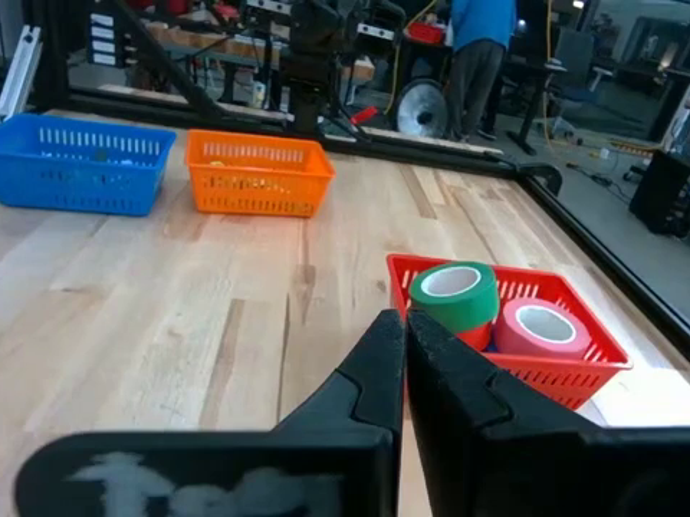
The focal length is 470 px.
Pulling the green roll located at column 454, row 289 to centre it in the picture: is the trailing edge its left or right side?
Right.
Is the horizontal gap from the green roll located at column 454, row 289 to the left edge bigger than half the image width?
Yes.
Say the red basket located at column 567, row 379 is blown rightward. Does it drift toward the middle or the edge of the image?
The edge.
